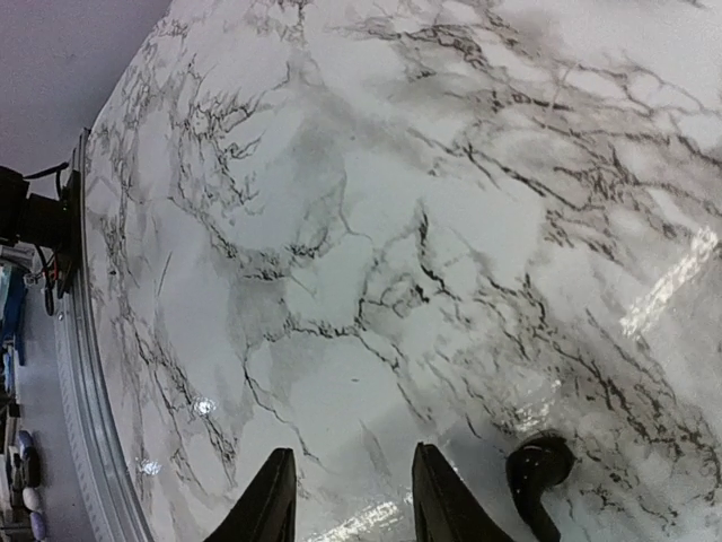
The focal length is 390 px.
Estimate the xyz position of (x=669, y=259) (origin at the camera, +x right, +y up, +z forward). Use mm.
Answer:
(84, 2, 79)

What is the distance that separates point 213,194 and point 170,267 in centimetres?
5.3

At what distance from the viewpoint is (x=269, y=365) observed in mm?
153

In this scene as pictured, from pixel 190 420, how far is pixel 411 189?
6.10 inches

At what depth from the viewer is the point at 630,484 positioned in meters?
0.072

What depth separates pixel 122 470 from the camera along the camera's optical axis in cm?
22.1

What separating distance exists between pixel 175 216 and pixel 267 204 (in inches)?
3.52

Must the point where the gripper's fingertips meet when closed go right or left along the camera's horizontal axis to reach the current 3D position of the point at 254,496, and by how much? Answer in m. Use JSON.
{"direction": "left", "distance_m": 0.021}

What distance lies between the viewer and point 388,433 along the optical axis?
0.383 ft

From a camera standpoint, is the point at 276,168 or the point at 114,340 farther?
the point at 114,340

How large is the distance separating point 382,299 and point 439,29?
0.112 m

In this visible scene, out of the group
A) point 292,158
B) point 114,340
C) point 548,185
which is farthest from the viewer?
point 114,340

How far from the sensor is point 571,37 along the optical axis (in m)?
0.104

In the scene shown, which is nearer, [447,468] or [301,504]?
[447,468]

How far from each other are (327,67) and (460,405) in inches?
6.22

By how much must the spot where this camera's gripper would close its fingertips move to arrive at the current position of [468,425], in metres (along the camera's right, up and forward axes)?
(0.033, 0.007, 0.009)

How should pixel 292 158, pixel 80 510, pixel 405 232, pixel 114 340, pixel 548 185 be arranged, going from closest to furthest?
pixel 548 185, pixel 405 232, pixel 292 158, pixel 114 340, pixel 80 510

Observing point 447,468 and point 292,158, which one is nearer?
point 447,468

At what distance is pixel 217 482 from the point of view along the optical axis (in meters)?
0.158

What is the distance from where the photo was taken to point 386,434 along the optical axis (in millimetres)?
117

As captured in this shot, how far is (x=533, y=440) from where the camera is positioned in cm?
9.1

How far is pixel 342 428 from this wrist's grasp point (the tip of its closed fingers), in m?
0.034

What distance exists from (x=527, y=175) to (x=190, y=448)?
194 millimetres

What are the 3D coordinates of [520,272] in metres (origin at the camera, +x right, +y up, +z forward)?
(0.048, -0.001, 0.104)

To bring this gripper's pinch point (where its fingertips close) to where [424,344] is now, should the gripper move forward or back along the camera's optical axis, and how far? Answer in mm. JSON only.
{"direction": "forward", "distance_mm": 23}

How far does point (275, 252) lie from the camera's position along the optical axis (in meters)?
0.163

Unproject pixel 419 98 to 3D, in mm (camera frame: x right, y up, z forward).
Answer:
(26, 64, 136)
